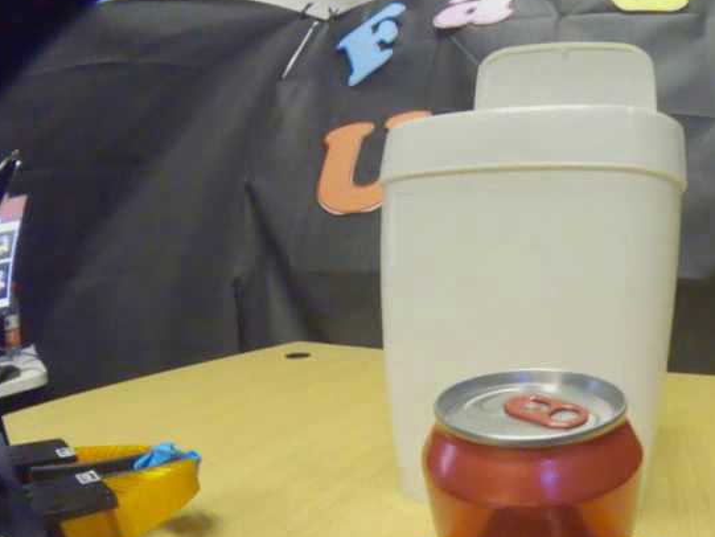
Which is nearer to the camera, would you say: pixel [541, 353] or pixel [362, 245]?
Pixel [541, 353]

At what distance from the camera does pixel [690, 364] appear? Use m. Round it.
0.55 m

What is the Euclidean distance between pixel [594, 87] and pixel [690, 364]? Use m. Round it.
0.58 m

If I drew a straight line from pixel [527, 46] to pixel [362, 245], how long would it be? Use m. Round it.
0.67 m

